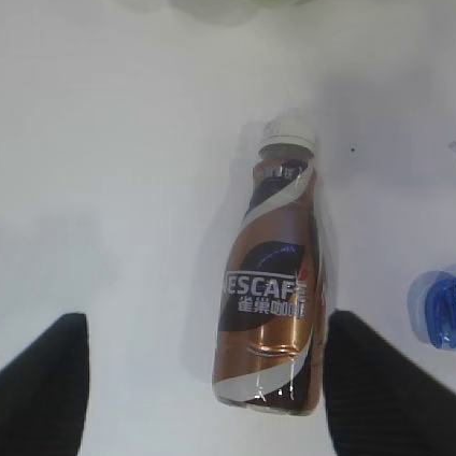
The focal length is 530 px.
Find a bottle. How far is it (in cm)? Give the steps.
Location: (272, 324)
Edge pixels: (229, 256), (324, 267)
Size in the image = sqrt((324 - 229)^2 + (267 - 256)^2) = 96 px
Actual size: about 5.3 cm
Depth = focal length * actual size / size in the image = 530 * 5.3 / 96 = 29.3 cm
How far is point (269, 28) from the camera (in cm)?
36.1
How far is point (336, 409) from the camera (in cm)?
11.0
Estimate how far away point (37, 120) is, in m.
0.371
